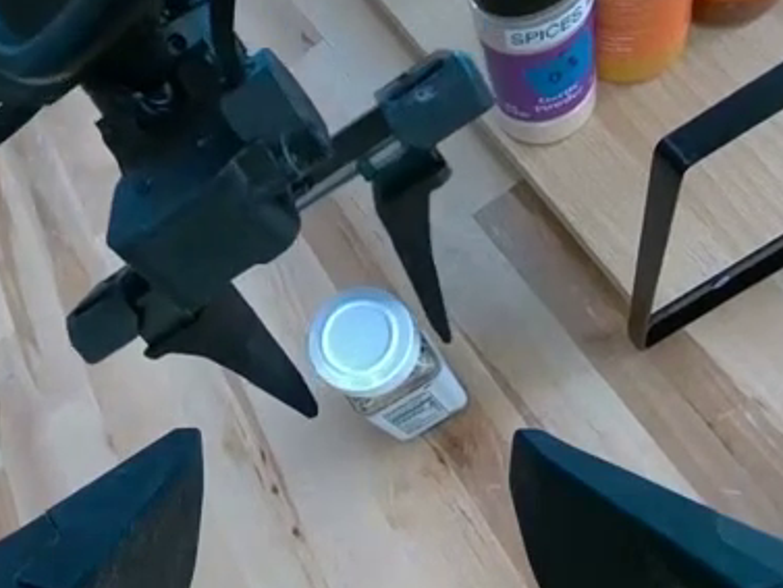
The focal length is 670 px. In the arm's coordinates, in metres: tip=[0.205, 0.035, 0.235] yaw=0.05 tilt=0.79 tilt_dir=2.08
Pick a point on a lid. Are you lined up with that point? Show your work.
Lid: pixel (366, 339)
Spot straight below the gripper: (532, 534)
Error right in the picture ≈ -0.045 m
Error up in the picture ≈ 0.072 m
Picture right, in the arm's axes = (cos(yaw), sin(yaw)) = (cos(0.05), sin(0.05)) = (0.999, 0.050)
Picture up, in the arm's axes = (-sin(yaw), cos(yaw)) = (-0.050, 0.999)
Move = error right × picture right + error up × picture up = -0.045 × (0.999, 0.050) + 0.072 × (-0.050, 0.999) = (-0.049, 0.070) m
Target = tip + move = (0.205, 0.035) + (-0.049, 0.070) = (0.156, 0.105) m
Distance to move = √((-0.049)² + 0.070²) = 0.085 m
Lined up (within 0.02 m)? 0.085 ≥ 0.02, so no
